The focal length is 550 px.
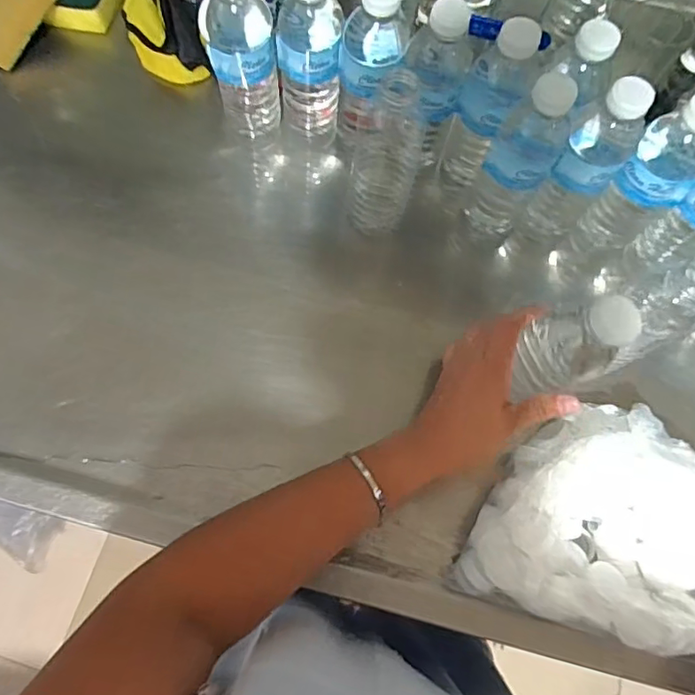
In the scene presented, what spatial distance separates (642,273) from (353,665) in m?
0.463

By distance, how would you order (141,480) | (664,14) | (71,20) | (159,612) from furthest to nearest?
(71,20) → (664,14) → (141,480) → (159,612)

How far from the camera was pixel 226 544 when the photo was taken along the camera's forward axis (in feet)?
1.190

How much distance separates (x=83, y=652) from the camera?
28.8 cm

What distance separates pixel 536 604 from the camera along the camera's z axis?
0.414 m

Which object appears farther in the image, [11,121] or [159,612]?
[11,121]

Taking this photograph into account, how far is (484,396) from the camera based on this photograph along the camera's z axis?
0.417 m

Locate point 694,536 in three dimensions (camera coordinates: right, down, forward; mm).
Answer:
(271, 148, 440)

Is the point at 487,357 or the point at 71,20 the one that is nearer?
the point at 487,357

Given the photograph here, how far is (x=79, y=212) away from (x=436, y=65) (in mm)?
423

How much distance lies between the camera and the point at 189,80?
1.988 feet

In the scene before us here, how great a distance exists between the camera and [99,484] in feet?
1.522

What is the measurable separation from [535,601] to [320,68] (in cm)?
48.6

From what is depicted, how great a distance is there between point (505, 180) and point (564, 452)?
0.238m

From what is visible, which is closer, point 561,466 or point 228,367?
point 561,466

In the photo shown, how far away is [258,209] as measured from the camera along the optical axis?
68.5 centimetres

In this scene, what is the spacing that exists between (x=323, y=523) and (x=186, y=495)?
0.147 m

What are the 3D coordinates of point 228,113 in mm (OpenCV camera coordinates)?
(-127, -250, 584)

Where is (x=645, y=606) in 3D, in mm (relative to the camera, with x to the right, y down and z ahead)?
(222, 193, 416)

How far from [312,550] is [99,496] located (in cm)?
20.3

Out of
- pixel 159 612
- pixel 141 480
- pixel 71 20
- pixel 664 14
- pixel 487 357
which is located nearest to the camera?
pixel 159 612

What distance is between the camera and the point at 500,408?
0.415 meters

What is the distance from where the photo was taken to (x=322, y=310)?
0.565 metres
